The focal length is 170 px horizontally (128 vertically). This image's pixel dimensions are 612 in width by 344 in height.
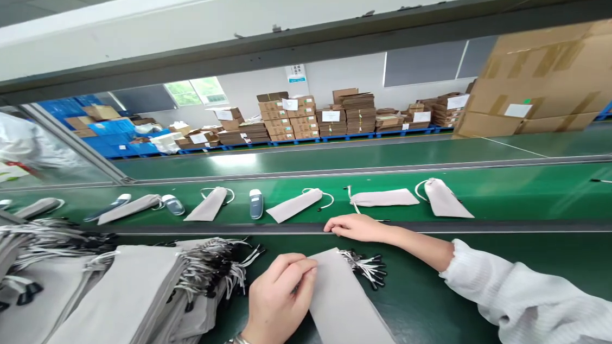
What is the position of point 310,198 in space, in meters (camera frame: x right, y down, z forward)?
(0.014, 0.111, 0.519)

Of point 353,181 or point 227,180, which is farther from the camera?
point 227,180

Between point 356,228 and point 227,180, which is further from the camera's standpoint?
point 227,180

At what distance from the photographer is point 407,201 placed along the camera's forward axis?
1.453 feet

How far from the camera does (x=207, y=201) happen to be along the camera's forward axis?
22.97 inches

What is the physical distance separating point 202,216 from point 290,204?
0.916 feet

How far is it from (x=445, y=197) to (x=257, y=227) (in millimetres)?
508

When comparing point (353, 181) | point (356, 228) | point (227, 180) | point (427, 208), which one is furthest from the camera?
point (227, 180)

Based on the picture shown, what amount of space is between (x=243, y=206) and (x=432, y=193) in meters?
0.582

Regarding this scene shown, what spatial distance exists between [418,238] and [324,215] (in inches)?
9.44

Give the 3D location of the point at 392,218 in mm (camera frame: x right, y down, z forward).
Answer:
(220, 158, 408)

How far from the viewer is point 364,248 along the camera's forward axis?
0.330 m

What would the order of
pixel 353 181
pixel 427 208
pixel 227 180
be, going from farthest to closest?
pixel 227 180 > pixel 353 181 > pixel 427 208

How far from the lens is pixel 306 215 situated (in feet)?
1.555

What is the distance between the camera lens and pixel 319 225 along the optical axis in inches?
16.76

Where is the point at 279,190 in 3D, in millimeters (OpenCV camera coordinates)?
(-97, 94, 648)

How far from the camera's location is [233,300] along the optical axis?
0.283m

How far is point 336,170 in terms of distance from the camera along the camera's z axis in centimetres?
84.4

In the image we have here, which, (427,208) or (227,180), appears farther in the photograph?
(227,180)

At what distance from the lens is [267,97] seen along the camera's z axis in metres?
3.299

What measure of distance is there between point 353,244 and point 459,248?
18.0 centimetres

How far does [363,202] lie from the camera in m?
0.459

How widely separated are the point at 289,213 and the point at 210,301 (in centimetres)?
26.8
